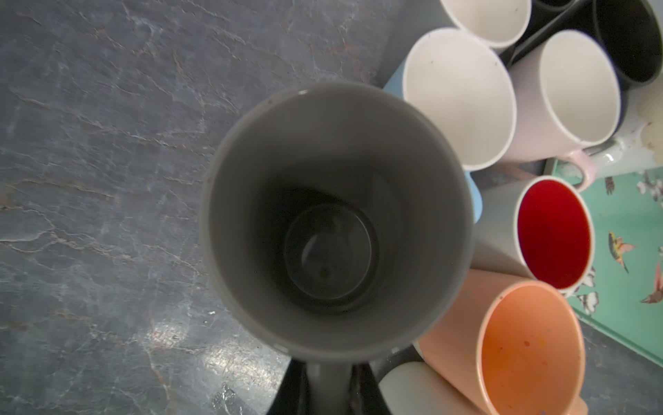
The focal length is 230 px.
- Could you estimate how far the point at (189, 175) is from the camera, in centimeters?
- Looks like 19.5 centimeters.
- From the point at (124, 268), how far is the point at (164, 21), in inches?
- Close to 7.8 inches.
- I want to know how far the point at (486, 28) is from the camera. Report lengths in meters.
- The camera is 0.185 meters from the point at (486, 28).
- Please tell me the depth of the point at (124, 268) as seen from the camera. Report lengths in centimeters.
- The camera is 17.8 centimeters from the point at (124, 268).
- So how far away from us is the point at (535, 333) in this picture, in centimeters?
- Depth: 17.9 centimeters.
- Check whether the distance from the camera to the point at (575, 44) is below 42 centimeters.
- yes
